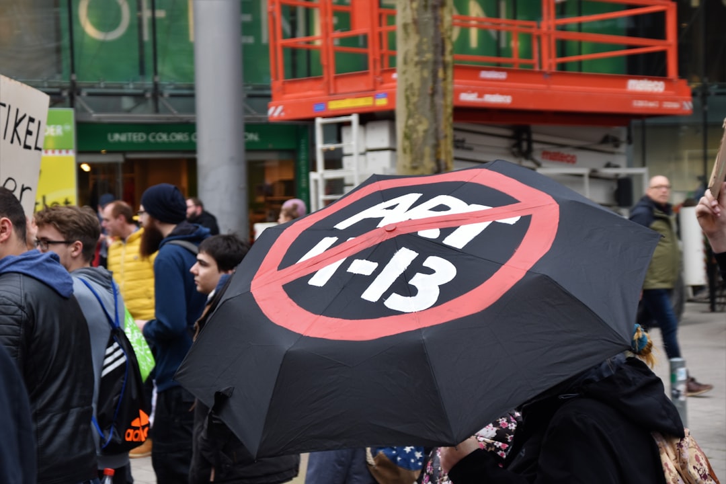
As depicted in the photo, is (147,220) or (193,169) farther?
(193,169)

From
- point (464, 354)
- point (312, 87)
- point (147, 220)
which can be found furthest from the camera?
point (312, 87)

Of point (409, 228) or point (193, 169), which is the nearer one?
point (409, 228)

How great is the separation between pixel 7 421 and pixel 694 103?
18.4 m

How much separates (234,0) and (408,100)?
777cm

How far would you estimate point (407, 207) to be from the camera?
262 centimetres

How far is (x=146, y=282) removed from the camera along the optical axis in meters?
6.77

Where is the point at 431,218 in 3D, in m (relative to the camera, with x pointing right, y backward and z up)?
(0.17, -2.48, 0.06)

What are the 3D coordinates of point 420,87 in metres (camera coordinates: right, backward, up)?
(0.33, -5.71, 0.89)

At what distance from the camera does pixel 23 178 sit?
15.8 ft

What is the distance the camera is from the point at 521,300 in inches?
86.0

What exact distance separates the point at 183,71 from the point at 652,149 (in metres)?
8.95

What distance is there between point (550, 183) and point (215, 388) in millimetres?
1066

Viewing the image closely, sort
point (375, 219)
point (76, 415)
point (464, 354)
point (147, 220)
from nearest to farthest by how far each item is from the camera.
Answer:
1. point (464, 354)
2. point (375, 219)
3. point (76, 415)
4. point (147, 220)

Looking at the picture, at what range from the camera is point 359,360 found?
84.7 inches

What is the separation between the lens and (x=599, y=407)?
2.31 metres

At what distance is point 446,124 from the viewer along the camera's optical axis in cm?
575

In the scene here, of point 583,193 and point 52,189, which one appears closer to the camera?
point 583,193

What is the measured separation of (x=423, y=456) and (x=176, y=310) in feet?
6.40

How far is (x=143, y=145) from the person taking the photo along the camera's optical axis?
57.4 ft

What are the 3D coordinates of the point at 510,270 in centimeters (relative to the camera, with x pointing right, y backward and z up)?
(33, -224, -6)

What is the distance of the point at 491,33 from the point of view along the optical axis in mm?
19062

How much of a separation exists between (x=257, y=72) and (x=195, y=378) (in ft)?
53.2
